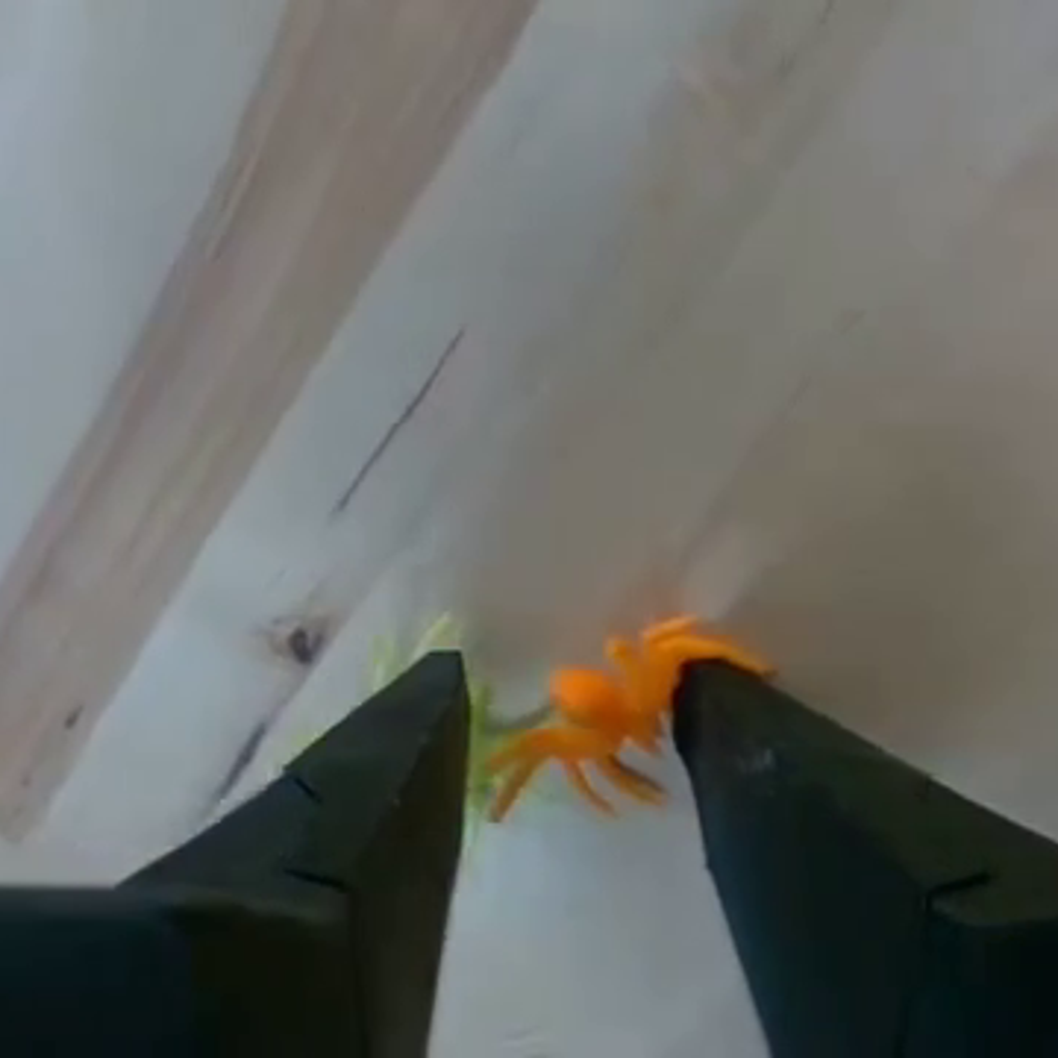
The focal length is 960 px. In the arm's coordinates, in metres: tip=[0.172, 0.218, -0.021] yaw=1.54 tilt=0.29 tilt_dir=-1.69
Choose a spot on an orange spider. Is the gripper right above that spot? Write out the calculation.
Orange spider: pixel (609, 706)
Going straight down, the gripper lands at: (596, 701)
Error right in the image ≈ 0.003 m
Error up in the image ≈ 0.005 m
Image right, in the arm's axes = (cos(yaw), sin(yaw)) = (cos(1.54), sin(1.54)) = (0.031, 1.000)
Image up, in the arm's axes = (-sin(yaw), cos(yaw)) = (-1.000, 0.031)
Move = error right * image right + error up * image up = 0.003 * (0.031, 1.000) + 0.005 * (-1.000, 0.031) = (-0.005, 0.003) m
New position = tip + move = (0.172, 0.218) + (-0.005, 0.003) = (0.167, 0.221) m
Length of the move = sqrt((-0.005)^2 + 0.003^2) = 0.006 m
Lined up (within 0.02 m)? 0.006 < 0.02, so yes
